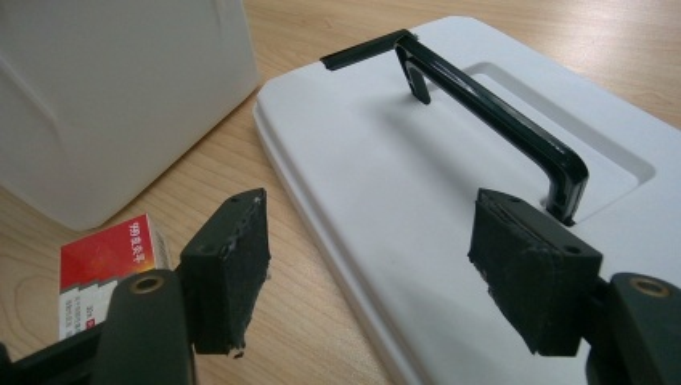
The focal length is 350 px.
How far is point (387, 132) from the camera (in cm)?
18.4
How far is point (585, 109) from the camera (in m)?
0.18
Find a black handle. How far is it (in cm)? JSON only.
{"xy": [554, 156], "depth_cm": 11.5}
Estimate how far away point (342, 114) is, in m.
0.20
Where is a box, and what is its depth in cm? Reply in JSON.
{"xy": [124, 251], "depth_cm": 15.6}
